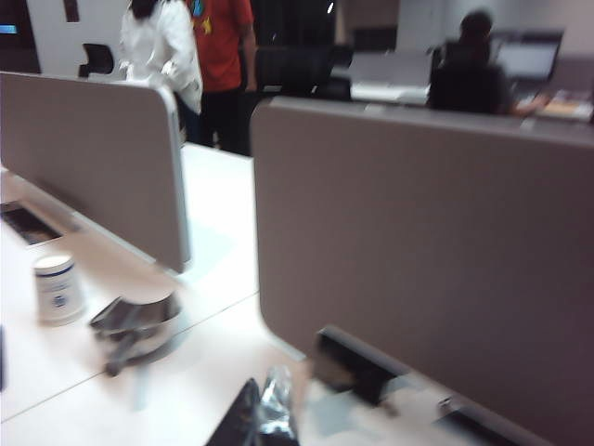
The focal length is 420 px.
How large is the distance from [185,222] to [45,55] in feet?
11.198

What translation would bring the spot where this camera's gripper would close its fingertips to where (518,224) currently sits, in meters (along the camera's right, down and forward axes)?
(0.174, -0.035, 0.229)

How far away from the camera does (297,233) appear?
19.85 inches

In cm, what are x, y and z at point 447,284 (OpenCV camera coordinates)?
(13.2, 5.7, 38.4)

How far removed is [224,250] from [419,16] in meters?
4.299

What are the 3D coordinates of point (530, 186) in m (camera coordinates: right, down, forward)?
(0.167, -0.026, 0.311)

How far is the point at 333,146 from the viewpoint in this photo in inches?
16.74

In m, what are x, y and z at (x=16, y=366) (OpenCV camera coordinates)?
(-0.391, 0.198, 0.578)

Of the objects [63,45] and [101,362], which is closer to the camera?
[101,362]

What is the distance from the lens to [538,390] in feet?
1.163

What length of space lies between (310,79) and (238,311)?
5.217 feet

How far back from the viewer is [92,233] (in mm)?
996

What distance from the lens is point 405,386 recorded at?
0.553m

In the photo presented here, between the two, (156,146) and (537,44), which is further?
(537,44)

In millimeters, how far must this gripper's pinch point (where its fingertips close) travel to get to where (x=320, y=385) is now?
495

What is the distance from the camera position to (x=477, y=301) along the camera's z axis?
0.368m

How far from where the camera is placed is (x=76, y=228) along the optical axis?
1.023 metres

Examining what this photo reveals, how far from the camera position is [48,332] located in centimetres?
64.9

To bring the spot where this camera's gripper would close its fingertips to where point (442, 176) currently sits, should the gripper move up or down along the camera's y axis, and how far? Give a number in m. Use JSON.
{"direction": "up", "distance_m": 0.075}

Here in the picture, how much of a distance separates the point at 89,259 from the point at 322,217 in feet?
2.031

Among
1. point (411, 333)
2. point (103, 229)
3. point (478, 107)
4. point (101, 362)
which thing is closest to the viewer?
point (411, 333)

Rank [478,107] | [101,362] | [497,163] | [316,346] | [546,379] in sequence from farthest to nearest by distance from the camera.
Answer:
[478,107] → [101,362] → [316,346] → [546,379] → [497,163]

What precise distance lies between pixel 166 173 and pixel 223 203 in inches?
20.29

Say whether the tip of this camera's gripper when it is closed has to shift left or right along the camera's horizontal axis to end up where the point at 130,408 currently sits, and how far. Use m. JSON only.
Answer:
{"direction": "left", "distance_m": 0.200}

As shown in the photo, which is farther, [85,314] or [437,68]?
[437,68]

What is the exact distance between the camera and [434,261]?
38.5 centimetres

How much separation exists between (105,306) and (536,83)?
3.786 meters
